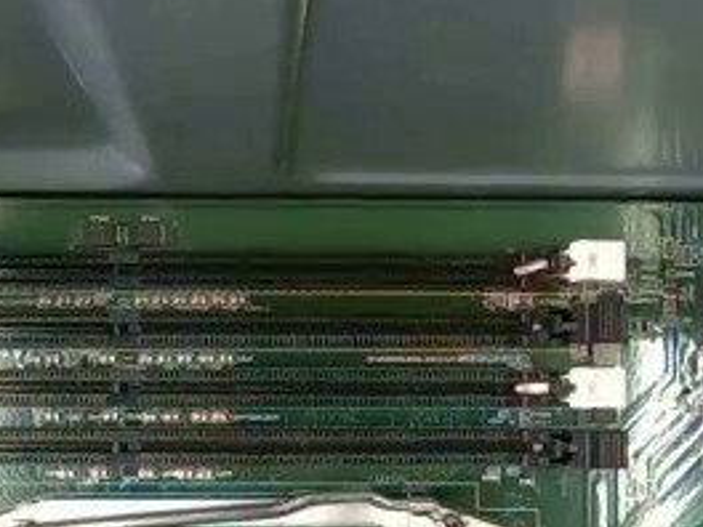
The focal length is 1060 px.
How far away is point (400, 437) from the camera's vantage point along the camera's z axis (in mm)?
183

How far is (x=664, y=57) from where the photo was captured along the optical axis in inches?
4.93

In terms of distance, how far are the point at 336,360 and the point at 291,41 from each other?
0.255 ft

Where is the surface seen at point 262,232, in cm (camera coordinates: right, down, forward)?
(-1.6, -0.5, 18.6)

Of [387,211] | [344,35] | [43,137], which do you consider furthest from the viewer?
[387,211]

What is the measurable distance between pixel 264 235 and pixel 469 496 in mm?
58

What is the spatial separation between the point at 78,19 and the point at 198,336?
0.260 ft

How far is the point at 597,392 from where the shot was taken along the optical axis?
0.562ft

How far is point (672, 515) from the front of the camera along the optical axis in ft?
0.615

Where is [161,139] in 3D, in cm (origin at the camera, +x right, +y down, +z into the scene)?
(-2.9, -1.8, 15.9)

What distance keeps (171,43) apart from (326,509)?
9.3cm

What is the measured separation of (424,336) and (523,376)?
0.060ft

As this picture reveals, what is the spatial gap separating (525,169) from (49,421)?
0.301 feet

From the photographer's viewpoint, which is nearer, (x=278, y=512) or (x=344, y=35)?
(x=344, y=35)

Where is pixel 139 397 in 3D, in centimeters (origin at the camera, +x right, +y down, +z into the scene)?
(-3.7, 2.3, 17.9)

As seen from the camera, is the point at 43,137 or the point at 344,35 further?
the point at 43,137

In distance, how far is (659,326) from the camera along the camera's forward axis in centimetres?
19.2

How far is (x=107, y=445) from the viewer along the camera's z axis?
178 mm

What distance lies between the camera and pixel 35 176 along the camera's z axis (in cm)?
18.3

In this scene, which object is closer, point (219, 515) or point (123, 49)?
point (123, 49)

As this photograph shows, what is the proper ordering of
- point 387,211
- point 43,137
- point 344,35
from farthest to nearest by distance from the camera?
1. point 387,211
2. point 43,137
3. point 344,35

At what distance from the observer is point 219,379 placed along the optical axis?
181mm

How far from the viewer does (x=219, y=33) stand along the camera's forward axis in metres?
0.114
